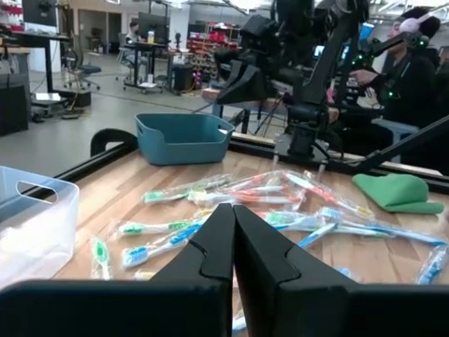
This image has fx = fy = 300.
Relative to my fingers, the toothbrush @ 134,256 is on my left.
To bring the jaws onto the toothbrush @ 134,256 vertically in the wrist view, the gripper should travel 15.4 cm down.
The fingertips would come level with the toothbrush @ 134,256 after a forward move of 19.4 cm.
